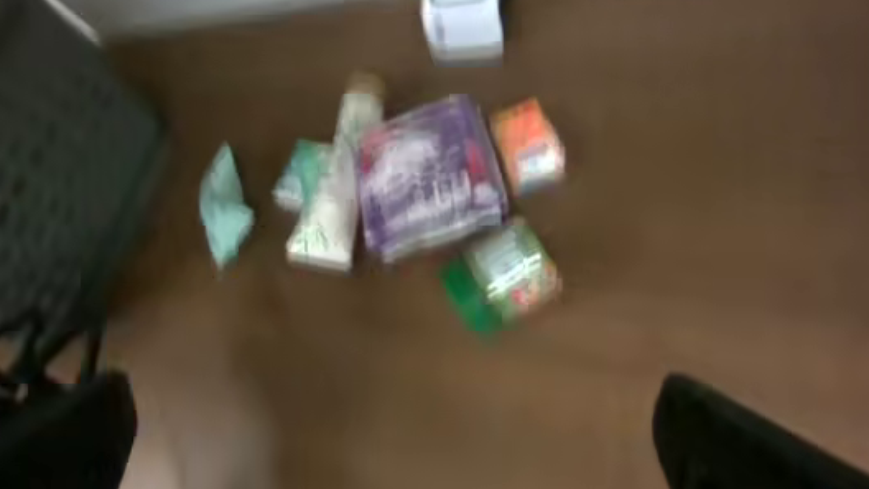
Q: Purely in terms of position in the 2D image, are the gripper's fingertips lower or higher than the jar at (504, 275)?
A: lower
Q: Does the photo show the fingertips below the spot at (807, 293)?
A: yes
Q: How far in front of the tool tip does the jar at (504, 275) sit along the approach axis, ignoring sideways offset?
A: 285 mm
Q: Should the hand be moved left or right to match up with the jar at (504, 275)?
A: right
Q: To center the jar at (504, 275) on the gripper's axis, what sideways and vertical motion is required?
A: 86 mm to the right; 153 mm down
